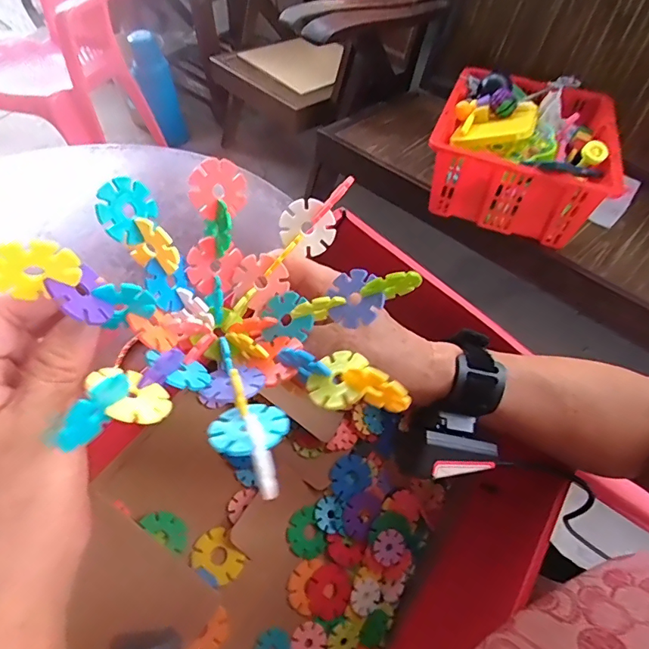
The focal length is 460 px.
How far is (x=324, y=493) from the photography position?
1.401 ft

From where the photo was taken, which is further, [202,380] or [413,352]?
[413,352]

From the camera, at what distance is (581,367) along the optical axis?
0.324 m

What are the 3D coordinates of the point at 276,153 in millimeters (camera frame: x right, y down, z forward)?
(-155, -552, 1473)

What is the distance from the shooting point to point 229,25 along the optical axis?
5.776 ft

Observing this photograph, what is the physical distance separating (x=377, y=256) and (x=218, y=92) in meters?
1.382

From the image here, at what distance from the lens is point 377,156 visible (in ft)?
3.473

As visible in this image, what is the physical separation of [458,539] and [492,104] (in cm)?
84.0

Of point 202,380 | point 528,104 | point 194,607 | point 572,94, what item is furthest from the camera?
point 572,94

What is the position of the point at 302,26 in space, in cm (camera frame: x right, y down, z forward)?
(-4.7, -64.4, 98.3)

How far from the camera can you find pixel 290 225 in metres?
0.257

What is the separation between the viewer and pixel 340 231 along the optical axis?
1.193 feet

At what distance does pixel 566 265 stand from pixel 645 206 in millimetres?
345

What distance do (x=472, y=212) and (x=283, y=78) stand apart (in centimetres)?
71.4

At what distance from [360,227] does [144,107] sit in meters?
1.323

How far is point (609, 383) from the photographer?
0.319 metres

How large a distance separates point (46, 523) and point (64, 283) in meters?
0.093

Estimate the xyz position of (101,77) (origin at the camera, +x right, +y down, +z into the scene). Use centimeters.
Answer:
(-67.8, -75.2, 138.6)

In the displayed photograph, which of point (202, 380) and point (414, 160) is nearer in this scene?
point (202, 380)

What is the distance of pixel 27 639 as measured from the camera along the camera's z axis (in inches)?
6.52

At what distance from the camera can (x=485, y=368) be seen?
29.0 cm

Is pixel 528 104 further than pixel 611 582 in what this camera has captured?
Yes

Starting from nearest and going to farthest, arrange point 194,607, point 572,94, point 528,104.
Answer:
point 194,607
point 528,104
point 572,94
